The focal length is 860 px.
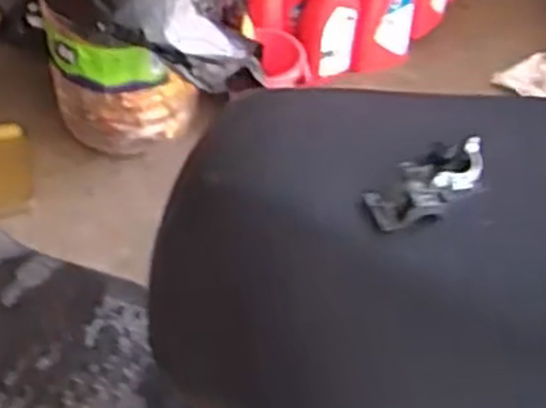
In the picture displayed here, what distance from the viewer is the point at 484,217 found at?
1.499ft

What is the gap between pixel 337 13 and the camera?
1661 mm

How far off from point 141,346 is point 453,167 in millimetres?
566

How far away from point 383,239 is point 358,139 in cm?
6.6

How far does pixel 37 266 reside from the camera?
3.390 ft

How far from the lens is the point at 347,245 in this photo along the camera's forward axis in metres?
0.452

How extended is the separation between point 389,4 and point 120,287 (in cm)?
96.6

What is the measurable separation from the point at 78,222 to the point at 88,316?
0.504 metres

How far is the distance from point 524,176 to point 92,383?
591mm

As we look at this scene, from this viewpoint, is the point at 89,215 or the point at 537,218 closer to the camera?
the point at 537,218

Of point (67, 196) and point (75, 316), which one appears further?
point (67, 196)

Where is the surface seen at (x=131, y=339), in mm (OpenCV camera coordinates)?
(-158, 151, 959)

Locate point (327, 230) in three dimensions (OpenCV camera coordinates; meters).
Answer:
(0.029, 0.014, 0.459)

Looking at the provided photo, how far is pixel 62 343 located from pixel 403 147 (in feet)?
1.945

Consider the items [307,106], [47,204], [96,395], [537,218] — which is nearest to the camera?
[537,218]

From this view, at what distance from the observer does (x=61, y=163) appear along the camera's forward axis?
5.113ft

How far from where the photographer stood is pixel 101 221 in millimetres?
1462

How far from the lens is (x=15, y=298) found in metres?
1.004

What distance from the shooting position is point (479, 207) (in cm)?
46.0

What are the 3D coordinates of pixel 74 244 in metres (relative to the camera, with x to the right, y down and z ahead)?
(-0.331, 0.068, 1.419)

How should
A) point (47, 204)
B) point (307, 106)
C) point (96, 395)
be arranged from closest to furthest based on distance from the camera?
point (307, 106) < point (96, 395) < point (47, 204)

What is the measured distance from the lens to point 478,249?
44.3cm

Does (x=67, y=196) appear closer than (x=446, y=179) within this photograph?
No
